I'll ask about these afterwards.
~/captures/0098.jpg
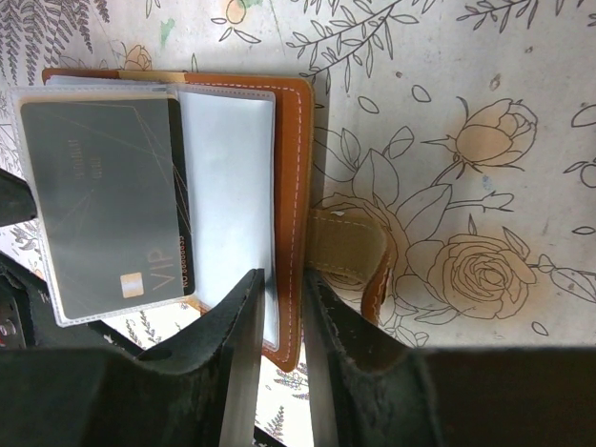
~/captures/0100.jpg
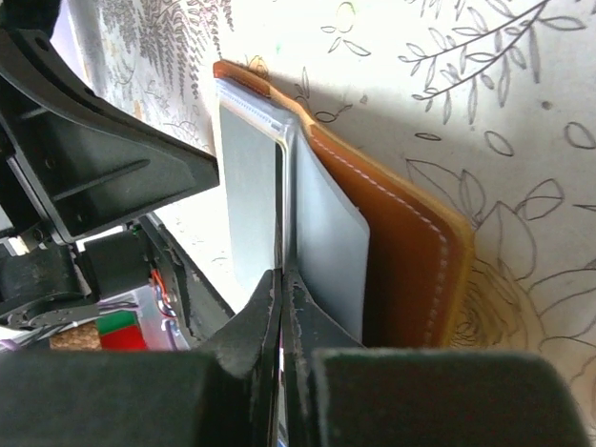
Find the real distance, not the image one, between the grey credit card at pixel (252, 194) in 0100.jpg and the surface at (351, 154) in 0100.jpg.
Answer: 60 mm.
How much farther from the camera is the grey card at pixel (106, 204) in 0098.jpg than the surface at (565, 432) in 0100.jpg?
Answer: 127 mm.
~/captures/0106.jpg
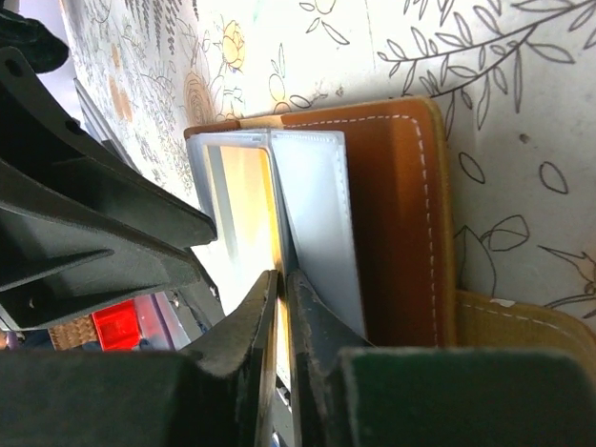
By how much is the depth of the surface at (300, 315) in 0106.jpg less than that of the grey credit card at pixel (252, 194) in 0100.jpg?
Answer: 65 mm.
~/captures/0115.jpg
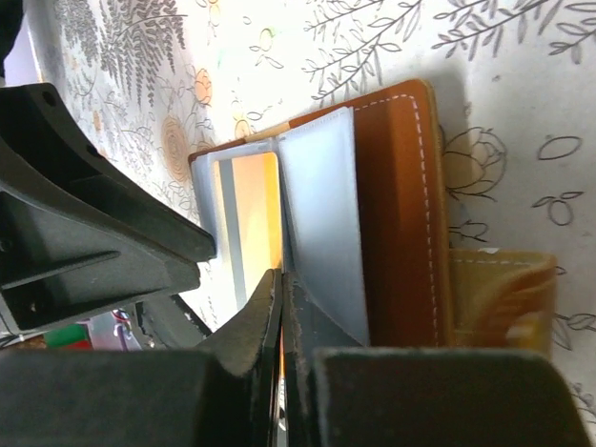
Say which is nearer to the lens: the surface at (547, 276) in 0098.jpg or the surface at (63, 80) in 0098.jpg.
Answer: The surface at (547, 276) in 0098.jpg.
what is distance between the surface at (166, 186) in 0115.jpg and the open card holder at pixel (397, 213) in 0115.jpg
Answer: 201 mm.
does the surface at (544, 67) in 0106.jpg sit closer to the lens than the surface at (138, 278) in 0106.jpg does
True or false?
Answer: True.
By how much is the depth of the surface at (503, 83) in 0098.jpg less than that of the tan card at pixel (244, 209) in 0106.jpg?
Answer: 55 mm.
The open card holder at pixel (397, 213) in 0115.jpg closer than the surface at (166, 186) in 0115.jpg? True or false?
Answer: True.
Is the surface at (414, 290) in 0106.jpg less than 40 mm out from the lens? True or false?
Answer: False.
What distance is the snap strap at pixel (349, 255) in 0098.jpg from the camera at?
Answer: 138 mm.
